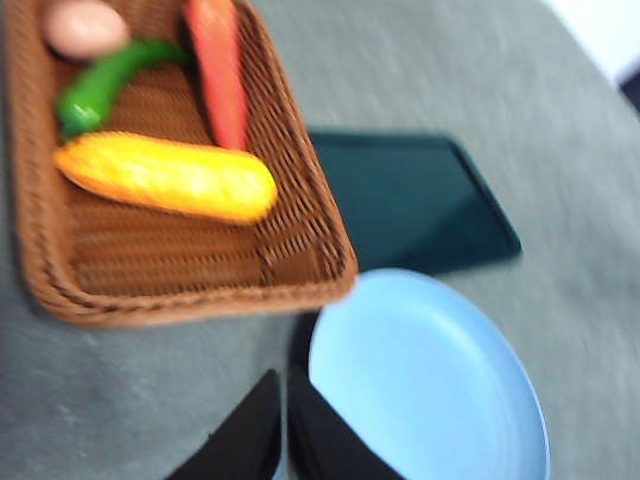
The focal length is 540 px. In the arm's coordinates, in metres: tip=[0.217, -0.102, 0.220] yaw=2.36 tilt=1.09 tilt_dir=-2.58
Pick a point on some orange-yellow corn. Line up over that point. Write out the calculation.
Orange-yellow corn: at (169, 175)
Spot straight below the gripper: below the image
Gap right in the image ≈ -0.020 m
Gap up in the image ≈ 0.194 m
Image right, in the arm's axes = (cos(yaw), sin(yaw)) = (cos(2.36), sin(2.36)) = (-0.710, 0.704)
Image up, in the arm's axes = (-sin(yaw), cos(yaw)) = (-0.704, -0.710)
Move = gap right * image right + gap up * image up = -0.020 * (-0.710, 0.704) + 0.194 * (-0.704, -0.710) = (-0.122, -0.152) m
Target = tip + move = (0.217, -0.102) + (-0.122, -0.152) = (0.095, -0.254) m
Distance to move = sqrt((-0.122)^2 + (-0.152)^2) = 0.195 m
Lined up before moving (within 0.02 m)? 0.195 >= 0.02, so no
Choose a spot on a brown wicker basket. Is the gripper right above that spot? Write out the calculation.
Brown wicker basket: at (181, 305)
Spot straight below the gripper: below the image
Gap right in the image ≈ -0.002 m
Gap up in the image ≈ 0.100 m
Image right, in the arm's axes = (cos(yaw), sin(yaw)) = (cos(2.36), sin(2.36)) = (-0.710, 0.704)
Image up, in the arm's axes = (-sin(yaw), cos(yaw)) = (-0.704, -0.710)
Move = gap right * image right + gap up * image up = -0.002 * (-0.710, 0.704) + 0.100 * (-0.704, -0.710) = (-0.069, -0.072) m
Target = tip + move = (0.217, -0.102) + (-0.069, -0.072) = (0.148, -0.174) m
Distance to move = sqrt((-0.069)^2 + (-0.072)^2) = 0.100 m
Lined up (within 0.02 m)? 0.100 >= 0.02, so no
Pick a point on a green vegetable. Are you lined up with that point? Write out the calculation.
Green vegetable: at (103, 81)
Spot straight below the gripper: below the image
Gap right in the image ≈ -0.075 m
Gap up in the image ≈ 0.269 m
Image right, in the arm's axes = (cos(yaw), sin(yaw)) = (cos(2.36), sin(2.36)) = (-0.710, 0.704)
Image up, in the arm's axes = (-sin(yaw), cos(yaw)) = (-0.704, -0.710)
Move = gap right * image right + gap up * image up = -0.075 * (-0.710, 0.704) + 0.269 * (-0.704, -0.710) = (-0.136, -0.244) m
Target = tip + move = (0.217, -0.102) + (-0.136, -0.244) = (0.081, -0.346) m
Distance to move = sqrt((-0.136)^2 + (-0.244)^2) = 0.279 m
Lined up (within 0.02 m)? 0.279 >= 0.02, so no
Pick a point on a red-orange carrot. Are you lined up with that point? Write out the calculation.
Red-orange carrot: at (216, 57)
Spot straight below the gripper: below the image
Gap right in the image ≈ -0.004 m
Gap up in the image ≈ 0.322 m
Image right, in the arm's axes = (cos(yaw), sin(yaw)) = (cos(2.36), sin(2.36)) = (-0.710, 0.704)
Image up, in the arm's axes = (-sin(yaw), cos(yaw)) = (-0.704, -0.710)
Move = gap right * image right + gap up * image up = -0.004 * (-0.710, 0.704) + 0.322 * (-0.704, -0.710) = (-0.224, -0.231) m
Target = tip + move = (0.217, -0.102) + (-0.224, -0.231) = (-0.007, -0.333) m
Distance to move = sqrt((-0.224)^2 + (-0.231)^2) = 0.322 m
Lined up (within 0.02 m)? 0.322 >= 0.02, so no
